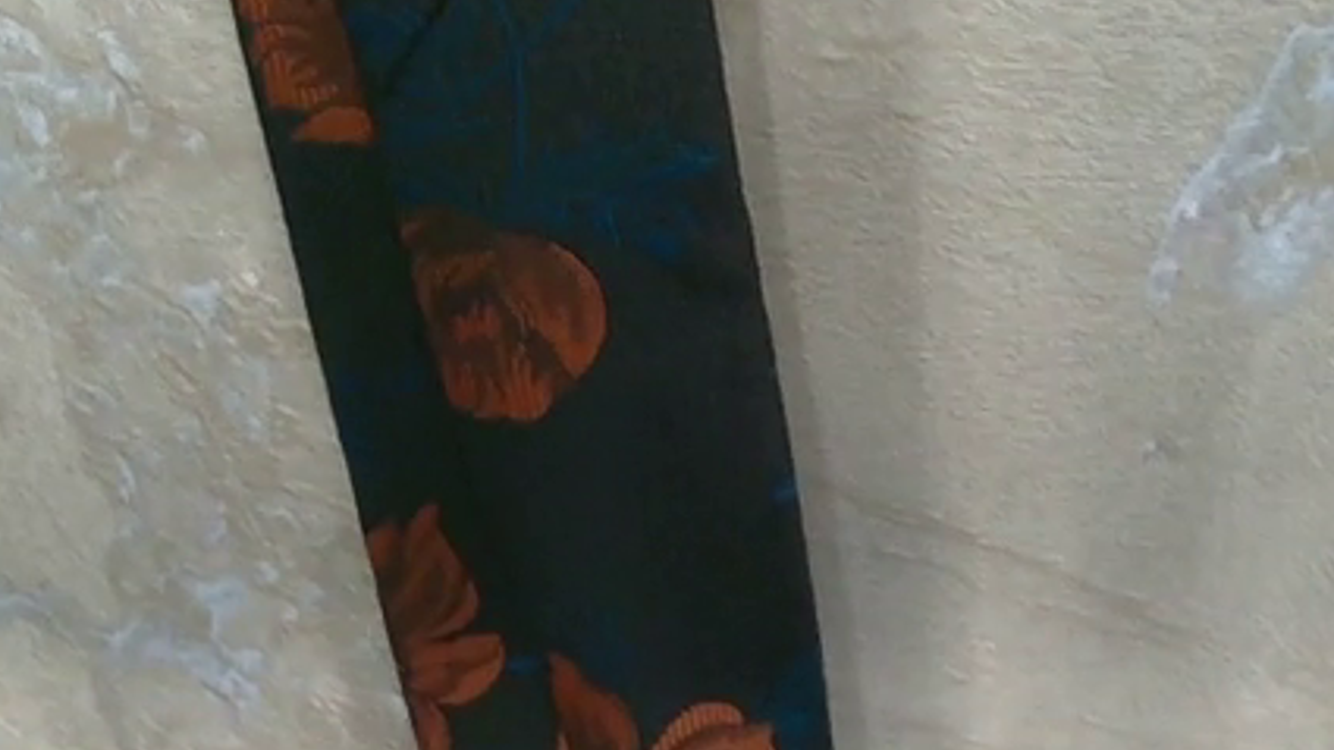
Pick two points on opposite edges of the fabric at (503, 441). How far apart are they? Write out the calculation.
Actual size ≈ 4.8 cm
Edge pixels: (353, 467), (777, 396)
Size in pixels = √((777 - 353)² + (467 - 396)²) = 430 px
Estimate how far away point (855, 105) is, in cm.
13.3
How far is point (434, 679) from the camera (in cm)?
16.6
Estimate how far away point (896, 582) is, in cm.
16.4
